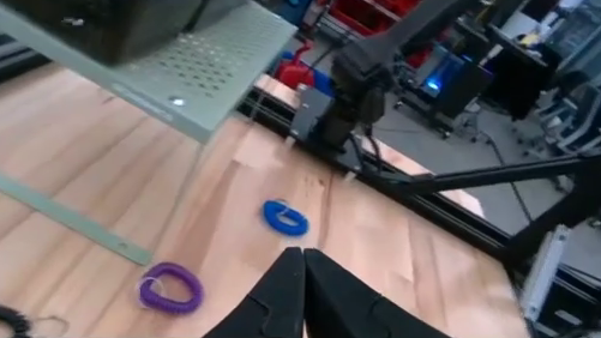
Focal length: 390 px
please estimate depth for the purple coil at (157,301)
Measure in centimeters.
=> 30.9
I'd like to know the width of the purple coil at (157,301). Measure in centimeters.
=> 5.1
